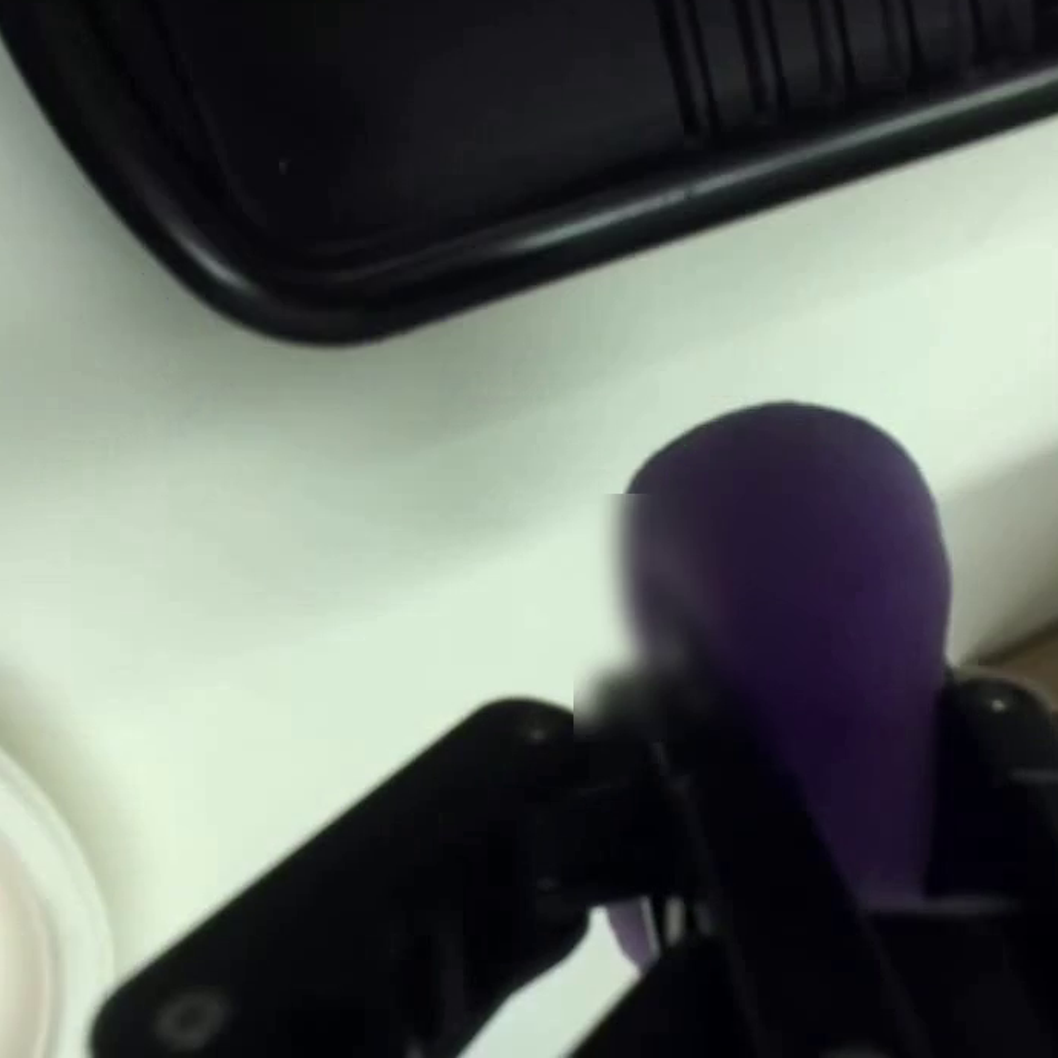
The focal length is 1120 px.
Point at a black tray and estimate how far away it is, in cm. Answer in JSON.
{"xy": [387, 132], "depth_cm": 23.5}
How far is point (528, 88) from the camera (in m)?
0.242
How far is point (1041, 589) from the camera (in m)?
0.316
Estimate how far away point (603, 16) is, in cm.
24.2
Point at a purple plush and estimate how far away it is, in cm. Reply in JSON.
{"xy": [782, 534], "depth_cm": 12.7}
